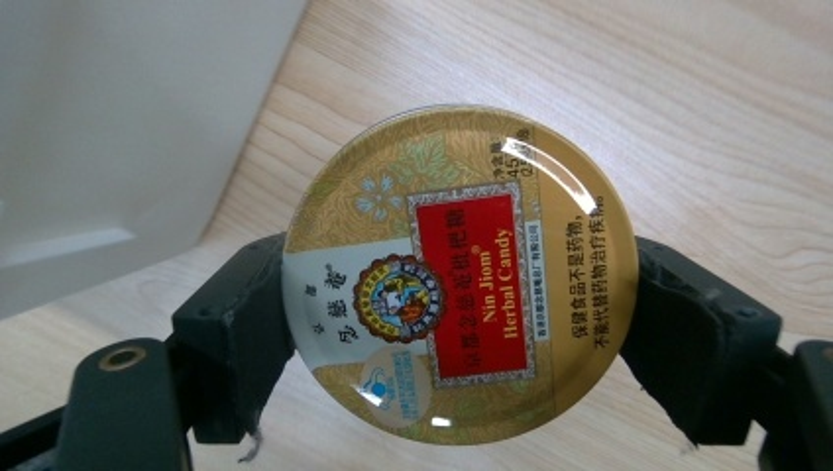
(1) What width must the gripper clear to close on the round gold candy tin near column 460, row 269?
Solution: about 2.6 in
